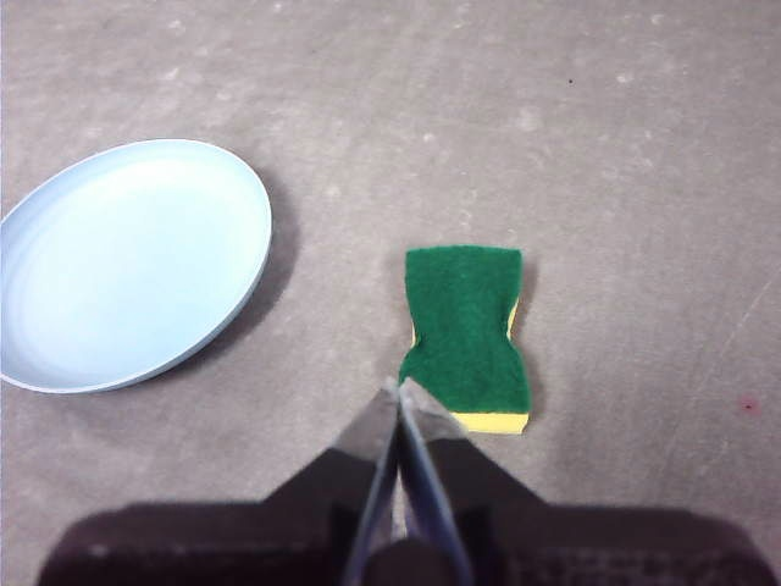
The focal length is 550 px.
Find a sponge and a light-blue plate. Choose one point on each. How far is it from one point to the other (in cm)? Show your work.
Sponge: pixel (461, 357), depth ≈ 28.0 cm
Light-blue plate: pixel (134, 255), depth ≈ 37.6 cm
Gap across the image ≈ 21.9 cm
Depth gap = 37.6 − 28.0 = 9.6 cm
Straight-line distance = √(gap across the image² + depth gap²) = √(21.9² + 9.6²) = 23.9 cm
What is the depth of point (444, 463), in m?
0.09
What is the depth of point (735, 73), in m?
0.41
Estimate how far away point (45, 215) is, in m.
0.39
